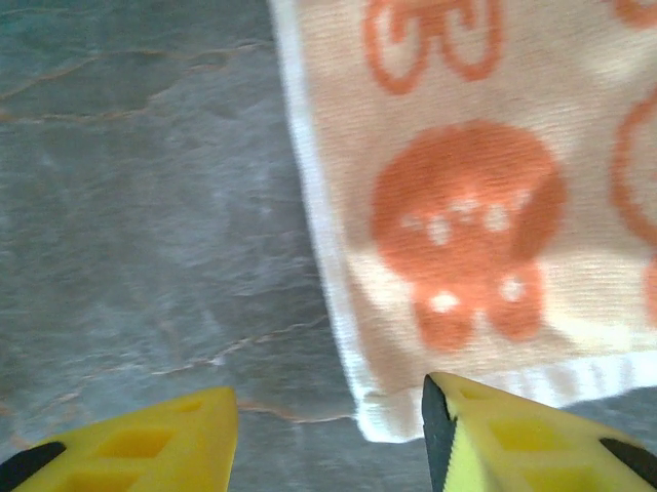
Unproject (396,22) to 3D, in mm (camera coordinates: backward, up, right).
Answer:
(-109, 61, 20)

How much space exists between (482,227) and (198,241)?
0.267ft

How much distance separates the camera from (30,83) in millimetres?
114

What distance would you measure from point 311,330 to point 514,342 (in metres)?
0.059

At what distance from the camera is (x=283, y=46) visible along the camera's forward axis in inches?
4.36

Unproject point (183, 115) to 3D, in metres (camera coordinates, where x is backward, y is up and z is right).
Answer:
(-0.114, 0.037, -0.040)

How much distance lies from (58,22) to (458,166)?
119mm

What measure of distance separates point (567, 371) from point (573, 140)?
66 mm

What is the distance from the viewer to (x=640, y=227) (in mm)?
114

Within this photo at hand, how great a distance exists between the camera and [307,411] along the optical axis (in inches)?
4.81

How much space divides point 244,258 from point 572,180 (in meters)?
0.096

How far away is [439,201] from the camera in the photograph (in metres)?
0.114

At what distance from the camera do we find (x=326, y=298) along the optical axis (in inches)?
4.66

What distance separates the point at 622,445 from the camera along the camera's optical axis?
5.9cm

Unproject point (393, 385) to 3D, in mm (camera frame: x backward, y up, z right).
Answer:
(-120, -41, 21)

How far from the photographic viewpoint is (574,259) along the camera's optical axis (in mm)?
114

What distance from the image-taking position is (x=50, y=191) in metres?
0.117

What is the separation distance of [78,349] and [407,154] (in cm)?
11.4
